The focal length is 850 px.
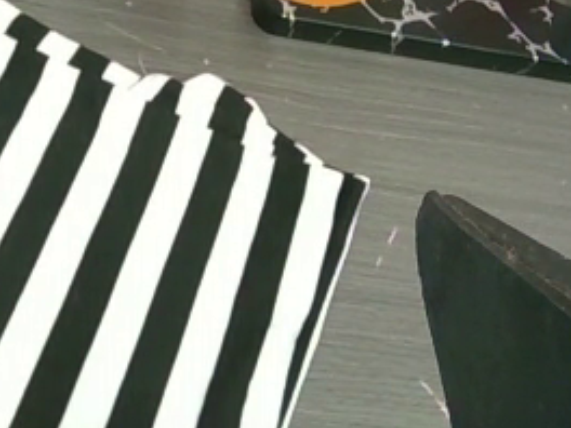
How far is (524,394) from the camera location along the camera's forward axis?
0.110 m

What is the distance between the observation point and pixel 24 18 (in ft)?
1.424

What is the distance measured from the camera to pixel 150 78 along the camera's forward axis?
43.7cm

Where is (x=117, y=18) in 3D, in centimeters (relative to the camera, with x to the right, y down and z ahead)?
(-9.3, -10.8, 45.6)

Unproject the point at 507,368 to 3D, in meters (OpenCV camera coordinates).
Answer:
(0.028, 0.019, 0.115)

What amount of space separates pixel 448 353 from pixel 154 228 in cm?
28.7

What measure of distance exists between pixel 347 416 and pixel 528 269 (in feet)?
1.046

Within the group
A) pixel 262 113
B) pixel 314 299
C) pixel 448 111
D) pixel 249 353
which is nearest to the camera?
pixel 249 353

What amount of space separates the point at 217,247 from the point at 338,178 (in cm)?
7.2

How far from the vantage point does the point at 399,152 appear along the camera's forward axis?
48.1cm

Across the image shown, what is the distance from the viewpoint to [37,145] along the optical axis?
40.6 centimetres

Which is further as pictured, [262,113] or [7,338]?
[262,113]

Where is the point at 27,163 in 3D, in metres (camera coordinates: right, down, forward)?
(-0.126, -0.024, 0.402)

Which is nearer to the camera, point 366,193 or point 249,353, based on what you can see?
point 249,353

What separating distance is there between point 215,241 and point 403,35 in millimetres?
170

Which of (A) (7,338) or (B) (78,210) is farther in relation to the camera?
(B) (78,210)

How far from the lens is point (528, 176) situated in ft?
1.647

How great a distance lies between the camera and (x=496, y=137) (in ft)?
1.659

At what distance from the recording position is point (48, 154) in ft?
1.335

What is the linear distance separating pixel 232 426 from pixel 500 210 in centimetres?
20.1

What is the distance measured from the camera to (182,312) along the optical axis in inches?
15.75

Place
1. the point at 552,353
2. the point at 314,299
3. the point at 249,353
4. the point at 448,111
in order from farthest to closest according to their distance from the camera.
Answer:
the point at 448,111 > the point at 314,299 > the point at 249,353 > the point at 552,353

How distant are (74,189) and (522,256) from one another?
0.320m
